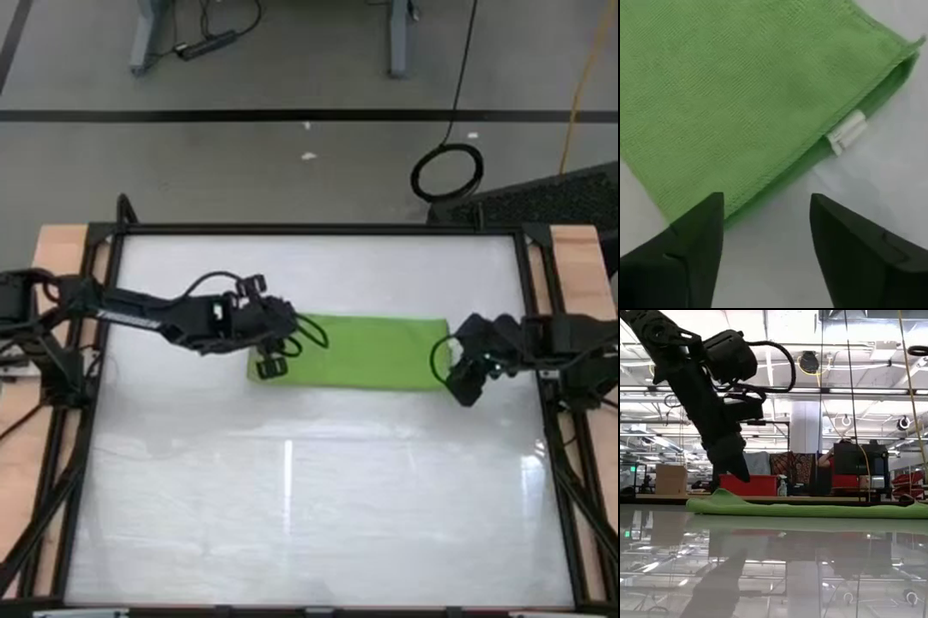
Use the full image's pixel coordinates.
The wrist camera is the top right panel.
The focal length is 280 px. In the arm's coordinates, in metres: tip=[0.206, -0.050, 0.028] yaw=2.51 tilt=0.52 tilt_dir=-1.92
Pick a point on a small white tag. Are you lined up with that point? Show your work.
Small white tag: pixel (848, 132)
Going straight down, the gripper lands at: (774, 199)
Error right in the image ≈ 0.039 m
Error up in the image ≈ 0.035 m
Image right, in the arm's axes = (cos(yaw), sin(yaw)) = (cos(2.51), sin(2.51)) = (-0.807, 0.590)
Image up, in the arm's axes = (-sin(yaw), cos(yaw)) = (-0.590, -0.807)
Move = error right × image right + error up × image up = 0.039 × (-0.807, 0.590) + 0.035 × (-0.590, -0.807) = (-0.052, -0.005) m
Target = tip + move = (0.206, -0.050) + (-0.052, -0.005) = (0.154, -0.055) m
Length of the move = √((-0.052)² + (-0.005)²) = 0.052 m
Lined up (within 0.02 m)? 0.052 ≥ 0.02, so no
